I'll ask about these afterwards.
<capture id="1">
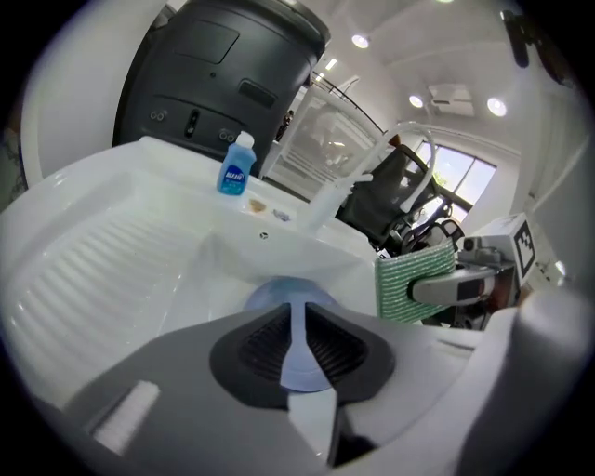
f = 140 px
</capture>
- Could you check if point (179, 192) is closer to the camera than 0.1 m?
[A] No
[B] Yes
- [A]
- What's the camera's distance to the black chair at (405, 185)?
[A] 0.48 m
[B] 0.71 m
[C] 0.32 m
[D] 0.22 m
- [B]
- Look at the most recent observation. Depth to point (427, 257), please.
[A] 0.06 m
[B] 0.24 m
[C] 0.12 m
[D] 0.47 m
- [C]
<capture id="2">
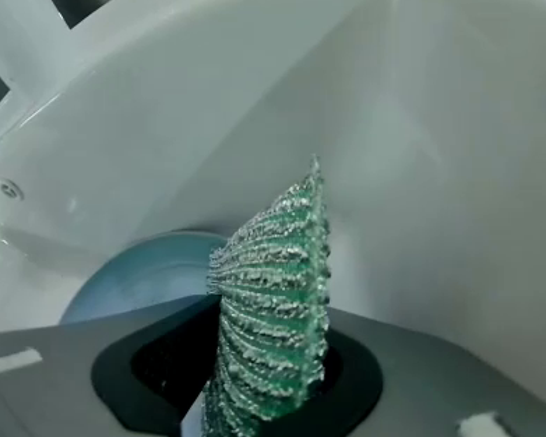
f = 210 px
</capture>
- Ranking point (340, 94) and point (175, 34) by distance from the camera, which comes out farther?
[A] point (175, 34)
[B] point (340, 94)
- [B]
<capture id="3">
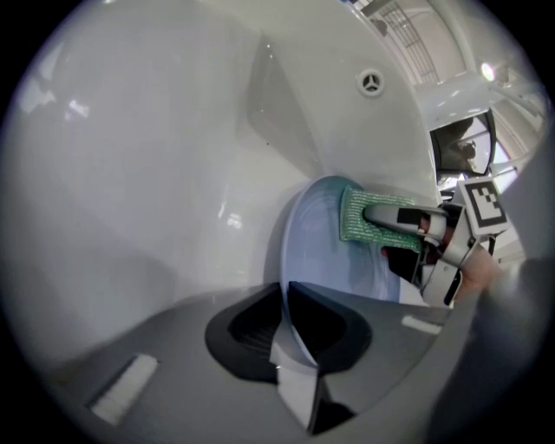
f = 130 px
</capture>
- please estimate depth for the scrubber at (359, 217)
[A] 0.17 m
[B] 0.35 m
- [A]
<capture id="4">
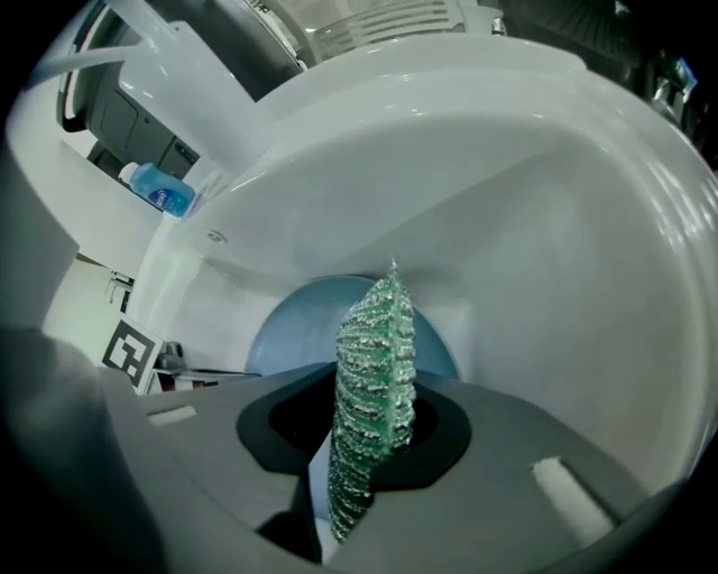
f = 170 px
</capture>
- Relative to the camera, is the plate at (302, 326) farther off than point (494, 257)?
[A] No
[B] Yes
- [B]
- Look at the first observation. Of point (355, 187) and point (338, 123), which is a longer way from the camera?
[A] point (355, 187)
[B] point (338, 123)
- [A]
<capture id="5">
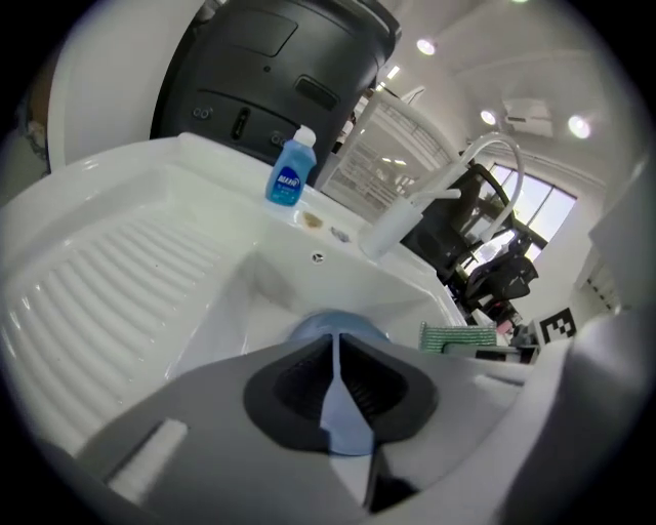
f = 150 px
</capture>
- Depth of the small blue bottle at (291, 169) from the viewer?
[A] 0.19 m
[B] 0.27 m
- [A]
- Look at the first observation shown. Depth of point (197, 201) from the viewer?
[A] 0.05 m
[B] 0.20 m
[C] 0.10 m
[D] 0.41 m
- [B]
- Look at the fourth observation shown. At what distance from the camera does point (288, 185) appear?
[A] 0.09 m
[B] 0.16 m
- [A]
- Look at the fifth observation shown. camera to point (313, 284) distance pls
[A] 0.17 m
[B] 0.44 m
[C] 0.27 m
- [C]
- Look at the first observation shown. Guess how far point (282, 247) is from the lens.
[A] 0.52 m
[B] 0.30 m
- [B]
